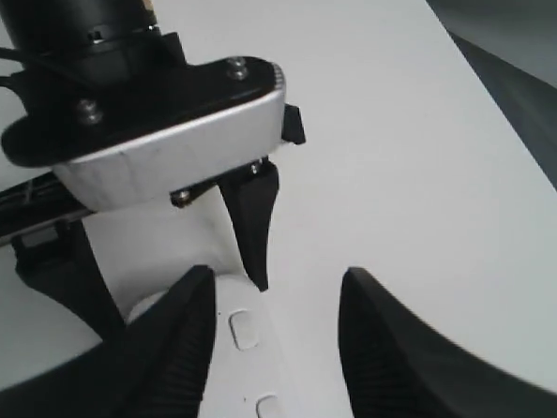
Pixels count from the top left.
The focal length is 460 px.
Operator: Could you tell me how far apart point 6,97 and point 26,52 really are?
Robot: approximately 18.8 cm
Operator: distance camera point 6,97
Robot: approximately 31.7 cm
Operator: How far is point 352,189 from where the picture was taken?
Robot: approximately 33.7 cm
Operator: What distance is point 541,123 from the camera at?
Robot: approximately 62.1 cm
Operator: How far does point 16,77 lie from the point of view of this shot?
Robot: approximately 17.4 cm
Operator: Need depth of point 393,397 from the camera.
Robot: approximately 7.7 cm
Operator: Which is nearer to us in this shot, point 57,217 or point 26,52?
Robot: point 26,52
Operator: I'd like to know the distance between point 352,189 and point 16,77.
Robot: approximately 22.6 cm
